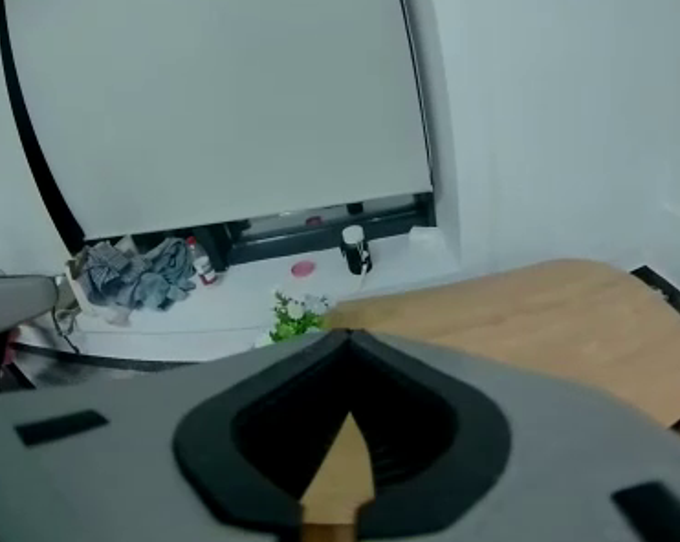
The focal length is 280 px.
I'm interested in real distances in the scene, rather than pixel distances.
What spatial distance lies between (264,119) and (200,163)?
0.292 m

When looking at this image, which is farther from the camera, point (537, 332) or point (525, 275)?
point (525, 275)

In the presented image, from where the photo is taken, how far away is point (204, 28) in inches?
23.01

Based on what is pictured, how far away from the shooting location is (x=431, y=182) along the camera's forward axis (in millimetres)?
809

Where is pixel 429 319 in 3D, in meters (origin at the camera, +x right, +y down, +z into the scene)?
(0.205, 0.117, 0.640)

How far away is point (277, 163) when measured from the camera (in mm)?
822

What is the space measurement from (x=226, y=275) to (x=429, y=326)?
84.9 centimetres

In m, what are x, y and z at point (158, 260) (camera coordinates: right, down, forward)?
(-0.765, -0.010, 1.076)

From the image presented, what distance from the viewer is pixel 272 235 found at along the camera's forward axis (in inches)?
49.04

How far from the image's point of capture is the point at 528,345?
1.665 feet

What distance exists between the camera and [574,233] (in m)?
0.738

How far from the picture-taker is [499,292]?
2.094 ft

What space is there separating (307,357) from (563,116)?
0.868m

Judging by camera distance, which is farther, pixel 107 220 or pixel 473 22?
pixel 107 220

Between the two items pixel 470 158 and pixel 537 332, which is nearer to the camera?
pixel 537 332

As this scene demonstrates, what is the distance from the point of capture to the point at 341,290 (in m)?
0.919

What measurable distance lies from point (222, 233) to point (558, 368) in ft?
3.971

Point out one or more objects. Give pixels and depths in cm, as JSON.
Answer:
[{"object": "plant", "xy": [296, 317], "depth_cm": 52.2}]
